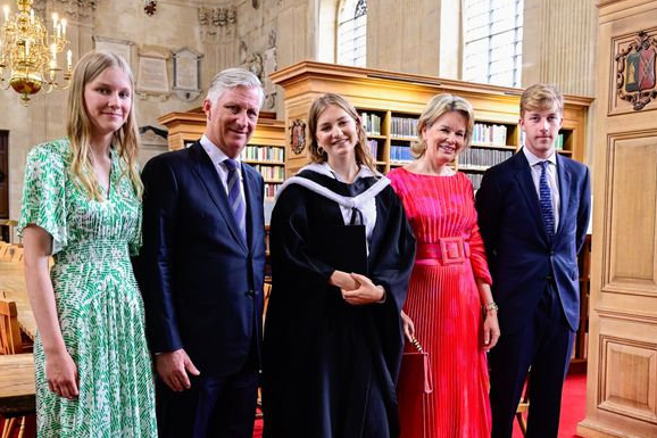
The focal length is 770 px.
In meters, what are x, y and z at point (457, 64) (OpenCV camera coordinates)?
(1.97, -2.34, 11.93)

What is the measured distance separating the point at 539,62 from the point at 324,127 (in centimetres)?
783

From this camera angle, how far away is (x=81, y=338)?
2207mm

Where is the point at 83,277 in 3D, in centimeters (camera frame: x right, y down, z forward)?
(-70, 17, 225)

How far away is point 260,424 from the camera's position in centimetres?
502

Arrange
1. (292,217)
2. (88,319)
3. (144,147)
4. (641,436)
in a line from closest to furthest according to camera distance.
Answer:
(88,319) → (292,217) → (641,436) → (144,147)

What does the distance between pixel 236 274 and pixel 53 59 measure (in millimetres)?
9073

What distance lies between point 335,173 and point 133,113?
2.50 ft

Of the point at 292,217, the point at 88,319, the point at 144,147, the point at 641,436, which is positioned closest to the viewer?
the point at 88,319

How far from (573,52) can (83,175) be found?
325 inches

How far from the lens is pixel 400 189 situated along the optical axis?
3047 mm

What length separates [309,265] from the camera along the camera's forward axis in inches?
107

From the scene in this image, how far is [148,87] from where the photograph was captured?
1811 cm

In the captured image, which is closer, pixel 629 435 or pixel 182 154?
pixel 182 154

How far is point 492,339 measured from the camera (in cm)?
311

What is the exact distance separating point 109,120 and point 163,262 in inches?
17.7

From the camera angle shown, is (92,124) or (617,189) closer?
(92,124)

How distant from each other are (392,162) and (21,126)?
10.4 metres

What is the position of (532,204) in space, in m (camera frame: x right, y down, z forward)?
(0.87, -0.06, 3.29)

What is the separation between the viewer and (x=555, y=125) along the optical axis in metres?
3.29

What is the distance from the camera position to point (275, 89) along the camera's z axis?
16393mm

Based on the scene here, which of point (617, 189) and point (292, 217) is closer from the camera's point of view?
point (292, 217)

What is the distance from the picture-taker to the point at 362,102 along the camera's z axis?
29.5 ft
